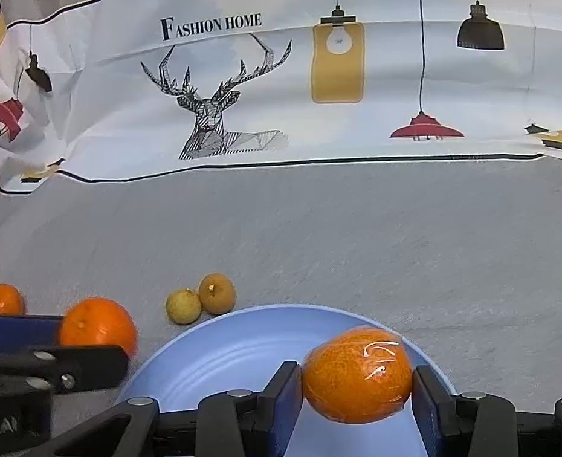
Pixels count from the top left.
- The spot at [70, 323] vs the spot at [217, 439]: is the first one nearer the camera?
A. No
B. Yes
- A. No
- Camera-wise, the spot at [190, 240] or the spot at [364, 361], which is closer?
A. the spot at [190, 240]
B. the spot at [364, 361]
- B. the spot at [364, 361]
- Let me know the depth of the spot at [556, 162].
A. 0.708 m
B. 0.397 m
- B. 0.397 m
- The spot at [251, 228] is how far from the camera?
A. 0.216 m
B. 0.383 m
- B. 0.383 m
